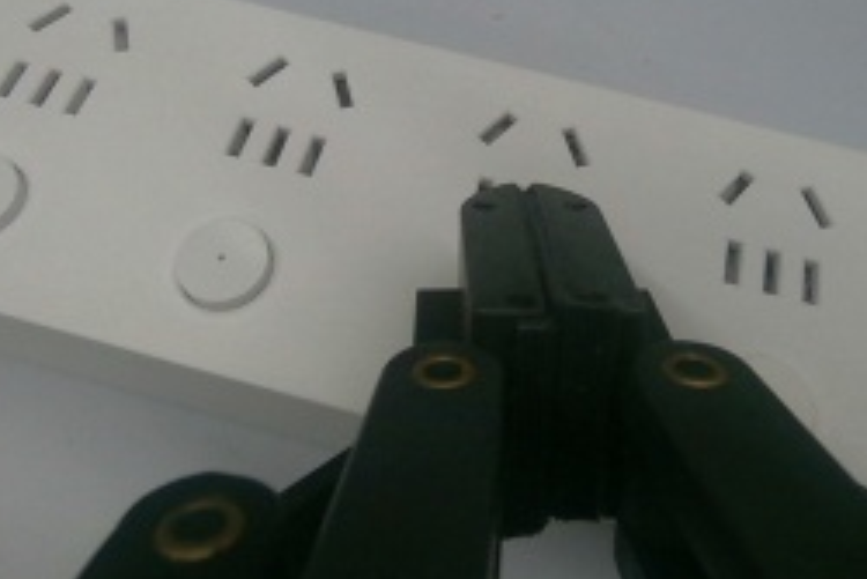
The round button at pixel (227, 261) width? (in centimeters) Best guess: 1.4 centimeters.
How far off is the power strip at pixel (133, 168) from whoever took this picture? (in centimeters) I'd estimate 12.2 centimeters.
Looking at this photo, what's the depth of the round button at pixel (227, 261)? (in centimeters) It's 11.4 centimeters away.
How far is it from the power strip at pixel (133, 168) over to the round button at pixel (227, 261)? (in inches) Around 1.0 inches.
